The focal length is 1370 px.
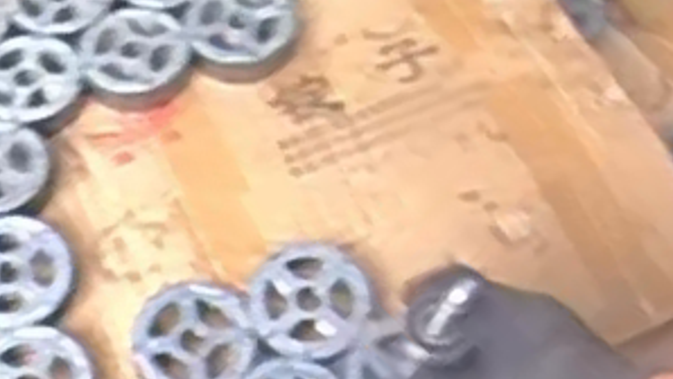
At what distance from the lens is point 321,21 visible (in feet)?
3.360

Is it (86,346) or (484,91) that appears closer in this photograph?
(86,346)

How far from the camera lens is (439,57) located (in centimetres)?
101.1

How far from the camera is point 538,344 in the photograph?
75.2 cm

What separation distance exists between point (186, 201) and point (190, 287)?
8.0cm

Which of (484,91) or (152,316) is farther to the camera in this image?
(484,91)

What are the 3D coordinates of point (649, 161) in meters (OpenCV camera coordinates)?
(0.217, -0.020, 0.981)

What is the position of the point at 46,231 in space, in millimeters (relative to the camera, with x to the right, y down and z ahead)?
(-192, 28, 894)

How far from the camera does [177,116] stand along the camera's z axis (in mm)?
975

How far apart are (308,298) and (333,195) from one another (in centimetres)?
8.8

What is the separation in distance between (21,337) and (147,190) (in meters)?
0.143

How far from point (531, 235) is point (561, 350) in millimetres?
195

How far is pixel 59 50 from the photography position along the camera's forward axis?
98.1cm

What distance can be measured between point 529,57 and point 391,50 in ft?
0.326

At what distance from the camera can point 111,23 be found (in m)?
0.990

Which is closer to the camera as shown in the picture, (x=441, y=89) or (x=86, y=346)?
(x=86, y=346)

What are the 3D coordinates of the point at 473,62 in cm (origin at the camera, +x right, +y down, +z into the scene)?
(9.9, -9.3, 101.0)

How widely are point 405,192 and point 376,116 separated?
65 millimetres

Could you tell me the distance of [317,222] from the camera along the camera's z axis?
94.3 cm

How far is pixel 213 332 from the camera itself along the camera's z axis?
0.876m

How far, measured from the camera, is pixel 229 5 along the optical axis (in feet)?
3.313
